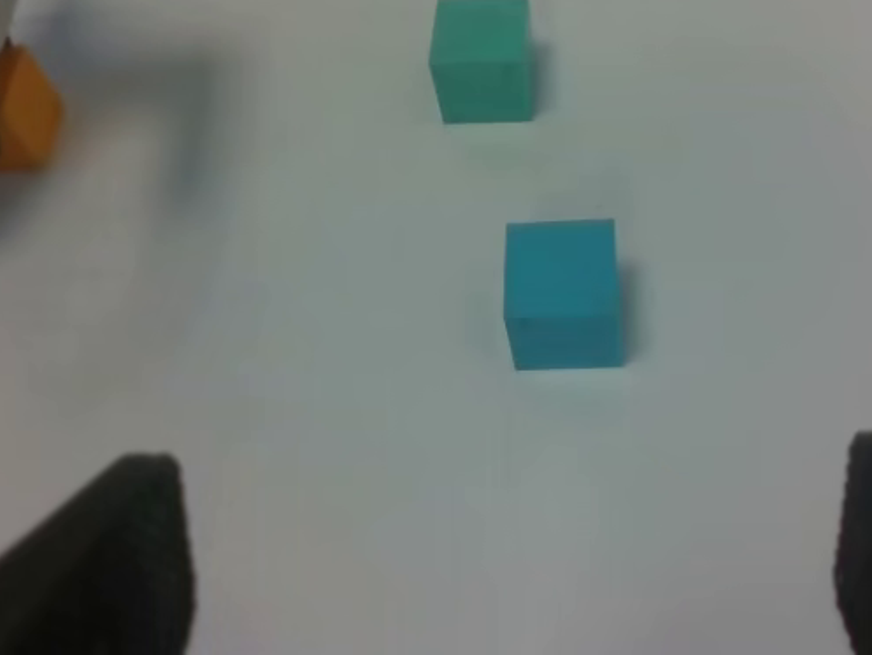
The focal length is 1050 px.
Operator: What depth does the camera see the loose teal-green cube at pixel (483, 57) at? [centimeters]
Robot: About 42.3 centimetres.
